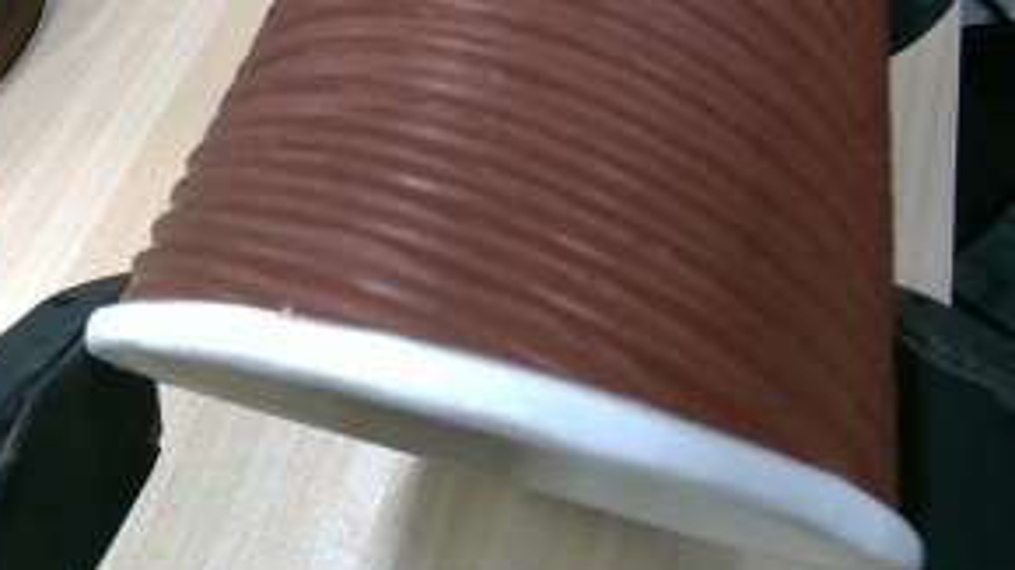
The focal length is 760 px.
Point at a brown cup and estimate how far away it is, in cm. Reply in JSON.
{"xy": [533, 190], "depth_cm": 5.4}
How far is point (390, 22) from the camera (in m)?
0.063
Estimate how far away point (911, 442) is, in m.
0.070
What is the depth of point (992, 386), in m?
0.063
